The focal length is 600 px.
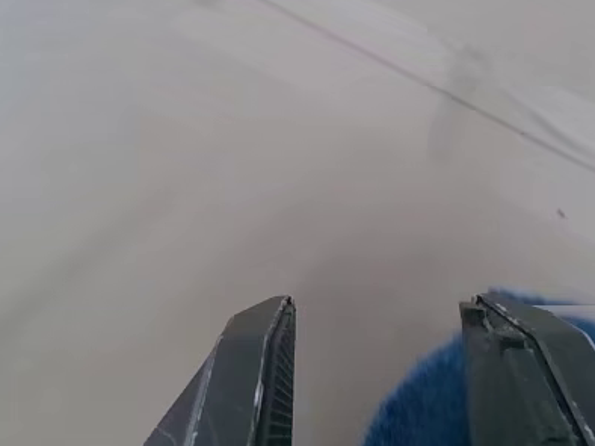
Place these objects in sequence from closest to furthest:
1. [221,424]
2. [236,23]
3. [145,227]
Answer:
1. [221,424]
2. [145,227]
3. [236,23]

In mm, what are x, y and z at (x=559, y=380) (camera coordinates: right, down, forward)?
(30, 18, 66)

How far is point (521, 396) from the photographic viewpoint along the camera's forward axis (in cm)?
6.6

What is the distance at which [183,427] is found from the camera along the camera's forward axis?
0.067m

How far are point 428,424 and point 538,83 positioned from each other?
0.163 metres

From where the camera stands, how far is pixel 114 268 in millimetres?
147

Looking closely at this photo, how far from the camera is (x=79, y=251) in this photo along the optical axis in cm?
15.0

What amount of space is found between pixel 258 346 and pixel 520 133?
161 millimetres

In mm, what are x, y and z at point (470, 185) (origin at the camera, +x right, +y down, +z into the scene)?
(55, -12, 188)

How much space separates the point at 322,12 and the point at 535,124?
9.0cm

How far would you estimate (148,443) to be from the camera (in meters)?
0.067

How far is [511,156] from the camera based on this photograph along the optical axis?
0.652 feet

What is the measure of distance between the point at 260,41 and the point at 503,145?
0.305 ft

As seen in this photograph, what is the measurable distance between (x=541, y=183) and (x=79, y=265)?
0.142 metres

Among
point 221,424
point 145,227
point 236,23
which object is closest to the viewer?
point 221,424

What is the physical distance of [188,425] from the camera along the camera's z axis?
6.6cm

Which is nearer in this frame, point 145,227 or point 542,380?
point 542,380

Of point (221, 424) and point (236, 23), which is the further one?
point (236, 23)

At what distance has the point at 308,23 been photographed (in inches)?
8.98

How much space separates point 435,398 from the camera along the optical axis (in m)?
0.105

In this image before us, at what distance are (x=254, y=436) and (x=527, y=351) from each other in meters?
0.035

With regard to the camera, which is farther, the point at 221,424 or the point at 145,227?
the point at 145,227

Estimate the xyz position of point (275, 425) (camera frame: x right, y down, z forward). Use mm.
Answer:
(-3, 24, 70)
